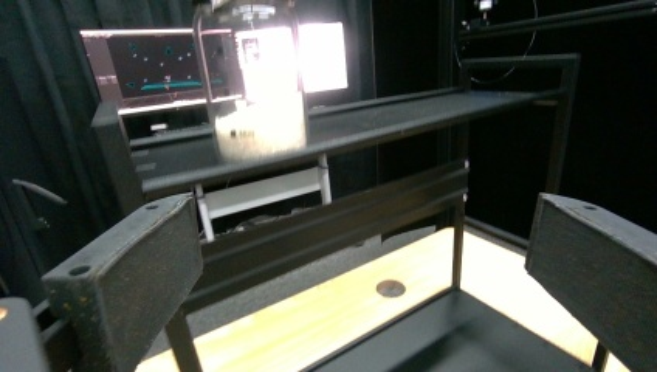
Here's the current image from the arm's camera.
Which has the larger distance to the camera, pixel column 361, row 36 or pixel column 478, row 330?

pixel column 361, row 36

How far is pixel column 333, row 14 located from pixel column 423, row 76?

about 0.95 m

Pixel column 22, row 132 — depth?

about 1.38 m

